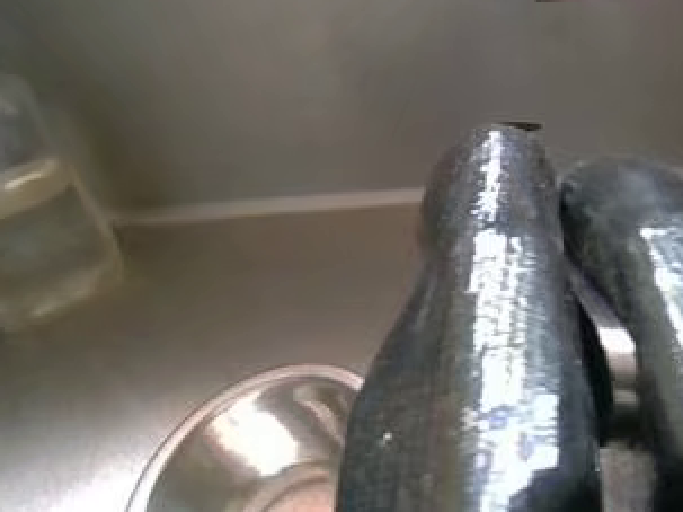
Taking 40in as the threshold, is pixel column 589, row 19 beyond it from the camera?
no

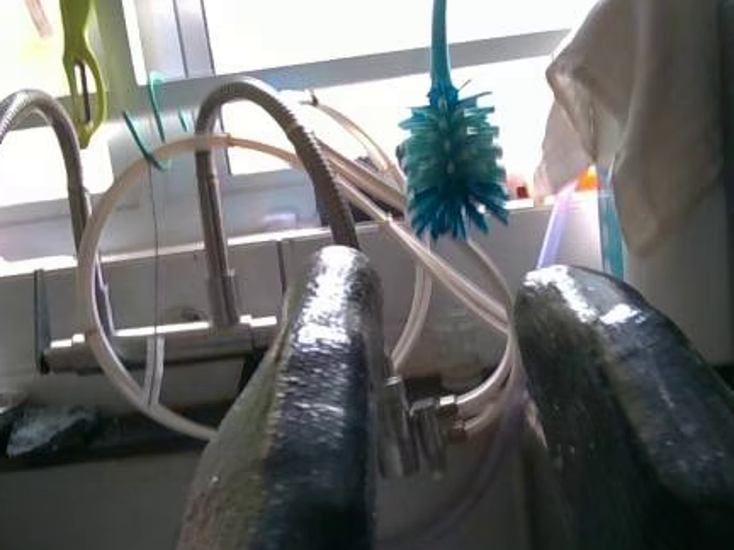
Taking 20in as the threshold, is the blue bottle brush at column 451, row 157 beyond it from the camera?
no

